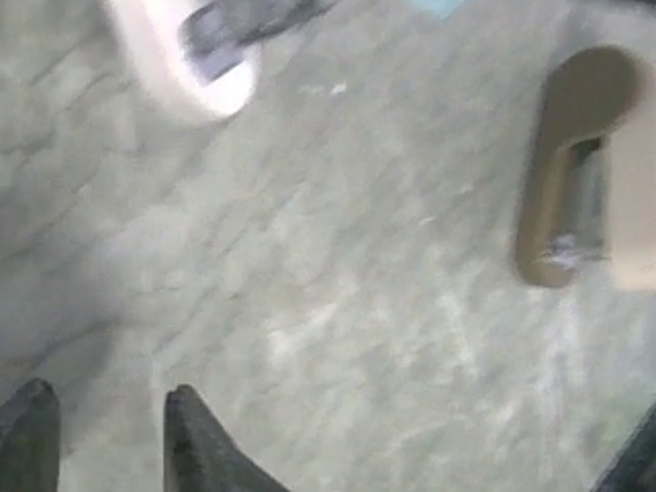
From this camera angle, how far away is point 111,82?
0.16 metres

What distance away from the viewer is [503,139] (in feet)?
0.85

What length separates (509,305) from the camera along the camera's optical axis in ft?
0.88

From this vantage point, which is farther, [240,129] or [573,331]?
[573,331]

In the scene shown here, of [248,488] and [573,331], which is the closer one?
[248,488]

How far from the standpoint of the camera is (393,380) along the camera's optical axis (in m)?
0.23

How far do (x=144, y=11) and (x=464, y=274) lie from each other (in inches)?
5.87

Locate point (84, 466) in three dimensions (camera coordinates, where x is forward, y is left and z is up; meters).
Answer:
(0.162, 0.046, -0.042)

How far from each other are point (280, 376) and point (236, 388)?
0.01 m

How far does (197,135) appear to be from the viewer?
17.7 centimetres

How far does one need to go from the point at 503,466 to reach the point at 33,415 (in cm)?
18.7

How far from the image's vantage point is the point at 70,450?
0.523 ft

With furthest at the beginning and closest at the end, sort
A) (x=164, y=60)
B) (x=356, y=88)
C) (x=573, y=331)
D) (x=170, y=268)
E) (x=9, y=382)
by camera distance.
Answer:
(x=573, y=331) > (x=356, y=88) > (x=170, y=268) > (x=9, y=382) > (x=164, y=60)

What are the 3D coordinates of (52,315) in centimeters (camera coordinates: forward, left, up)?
(15.4, 5.0, -1.2)

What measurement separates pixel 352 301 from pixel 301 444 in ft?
0.12

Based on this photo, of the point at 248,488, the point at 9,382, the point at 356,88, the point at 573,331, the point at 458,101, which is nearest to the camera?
the point at 248,488

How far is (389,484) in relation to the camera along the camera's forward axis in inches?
9.25

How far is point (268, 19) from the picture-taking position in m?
0.13

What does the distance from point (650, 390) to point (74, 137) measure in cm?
26.0

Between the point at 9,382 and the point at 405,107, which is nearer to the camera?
the point at 9,382

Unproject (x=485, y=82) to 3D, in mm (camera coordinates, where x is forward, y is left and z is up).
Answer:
(249, -40, 43)

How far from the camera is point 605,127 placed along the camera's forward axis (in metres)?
0.26

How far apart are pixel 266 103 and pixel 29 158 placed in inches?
2.29
